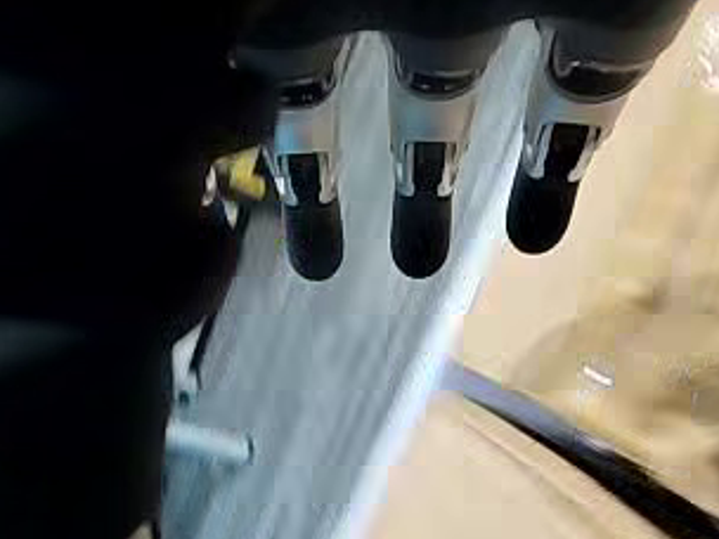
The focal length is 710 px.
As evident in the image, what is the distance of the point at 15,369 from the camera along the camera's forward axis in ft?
0.183

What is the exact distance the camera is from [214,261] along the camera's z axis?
0.221 ft

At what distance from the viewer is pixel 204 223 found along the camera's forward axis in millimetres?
64

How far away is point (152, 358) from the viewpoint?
67 mm

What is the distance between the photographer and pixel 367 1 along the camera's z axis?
2.96 inches

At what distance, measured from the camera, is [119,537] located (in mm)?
73

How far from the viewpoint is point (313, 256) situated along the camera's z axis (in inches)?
6.66

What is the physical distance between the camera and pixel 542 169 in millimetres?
143
